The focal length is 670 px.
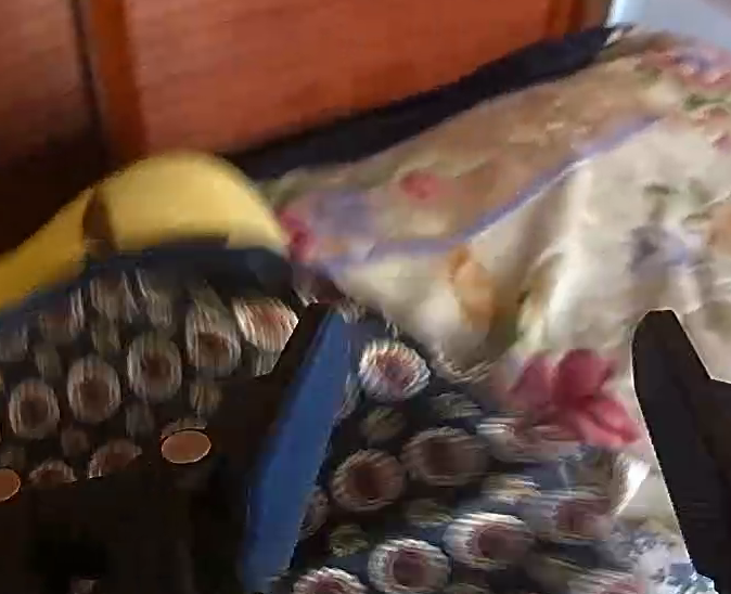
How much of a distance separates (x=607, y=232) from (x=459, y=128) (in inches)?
8.68

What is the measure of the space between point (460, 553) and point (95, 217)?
31.8 centimetres

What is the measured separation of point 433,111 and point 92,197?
0.528 m

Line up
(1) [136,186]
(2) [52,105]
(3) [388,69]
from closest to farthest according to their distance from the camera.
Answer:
(1) [136,186]
(2) [52,105]
(3) [388,69]

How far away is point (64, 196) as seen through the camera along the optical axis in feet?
2.290

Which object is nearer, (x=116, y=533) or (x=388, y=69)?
(x=116, y=533)

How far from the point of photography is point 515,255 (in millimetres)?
678

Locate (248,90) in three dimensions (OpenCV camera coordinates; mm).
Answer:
(-134, -222, 709)

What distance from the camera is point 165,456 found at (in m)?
0.083

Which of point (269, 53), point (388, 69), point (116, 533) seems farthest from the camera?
point (388, 69)

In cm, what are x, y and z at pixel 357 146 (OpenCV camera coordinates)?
(-1.1, -17.7, 78.0)

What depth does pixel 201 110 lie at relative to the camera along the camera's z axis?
0.690 m

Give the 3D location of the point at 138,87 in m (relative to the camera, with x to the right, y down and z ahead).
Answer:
(-0.236, -0.198, 0.625)

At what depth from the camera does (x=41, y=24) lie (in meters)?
0.551

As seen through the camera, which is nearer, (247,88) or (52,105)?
(52,105)

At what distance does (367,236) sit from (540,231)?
18.6 cm

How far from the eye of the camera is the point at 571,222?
706 mm

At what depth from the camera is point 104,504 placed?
7.6 centimetres

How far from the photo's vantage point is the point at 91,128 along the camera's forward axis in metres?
0.663

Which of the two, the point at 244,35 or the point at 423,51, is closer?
the point at 244,35

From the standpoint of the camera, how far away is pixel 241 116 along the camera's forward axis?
72.7 centimetres

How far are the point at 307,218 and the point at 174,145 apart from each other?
0.562 ft

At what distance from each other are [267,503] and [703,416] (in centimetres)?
5.9
